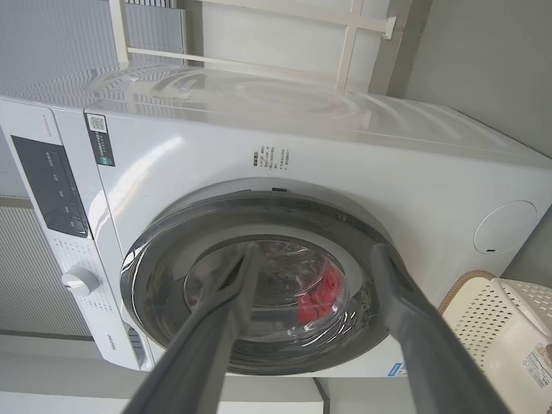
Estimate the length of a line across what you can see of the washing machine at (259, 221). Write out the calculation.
True span ≈ 75.4 cm
Endpoints: (36, 212), (530, 232)
Span in pixels = √((530 − 36)² + (232 − 212)²) = 494 px
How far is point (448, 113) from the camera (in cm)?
64.7
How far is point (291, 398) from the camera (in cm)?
162.6
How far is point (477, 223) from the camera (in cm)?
43.5
